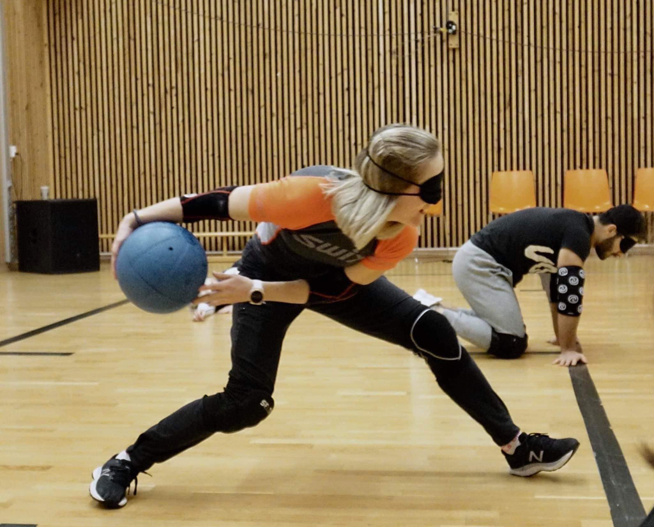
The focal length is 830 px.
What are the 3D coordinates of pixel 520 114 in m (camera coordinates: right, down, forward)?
(2.65, -2.05, 11.41)

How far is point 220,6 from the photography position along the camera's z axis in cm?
1167

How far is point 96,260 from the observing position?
35.8 feet

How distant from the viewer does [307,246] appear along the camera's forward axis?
2.68m

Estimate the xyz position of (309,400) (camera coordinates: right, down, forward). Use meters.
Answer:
(-0.09, 0.69, 4.16)

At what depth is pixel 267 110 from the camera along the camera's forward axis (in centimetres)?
1171

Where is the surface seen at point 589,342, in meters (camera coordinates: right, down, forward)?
(1.72, 0.52, 5.48)

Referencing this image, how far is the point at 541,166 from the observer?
11.4 metres

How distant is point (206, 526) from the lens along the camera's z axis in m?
2.60

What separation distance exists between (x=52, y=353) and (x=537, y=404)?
123 inches

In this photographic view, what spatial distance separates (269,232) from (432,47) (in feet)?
30.2

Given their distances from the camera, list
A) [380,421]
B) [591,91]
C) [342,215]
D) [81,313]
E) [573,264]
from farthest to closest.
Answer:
[591,91], [81,313], [573,264], [380,421], [342,215]

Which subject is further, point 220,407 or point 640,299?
point 640,299

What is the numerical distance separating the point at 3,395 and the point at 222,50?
326 inches

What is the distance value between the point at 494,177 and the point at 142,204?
5001mm

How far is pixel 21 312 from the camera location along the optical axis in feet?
23.7

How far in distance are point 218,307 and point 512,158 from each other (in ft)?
18.8

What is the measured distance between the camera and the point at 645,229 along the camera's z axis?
216 inches

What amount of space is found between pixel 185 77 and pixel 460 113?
12.7 feet

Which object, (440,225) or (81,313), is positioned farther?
(440,225)

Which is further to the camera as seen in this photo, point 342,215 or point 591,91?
point 591,91

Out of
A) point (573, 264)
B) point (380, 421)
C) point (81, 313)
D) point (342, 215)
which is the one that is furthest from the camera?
point (81, 313)

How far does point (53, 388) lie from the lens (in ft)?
14.6
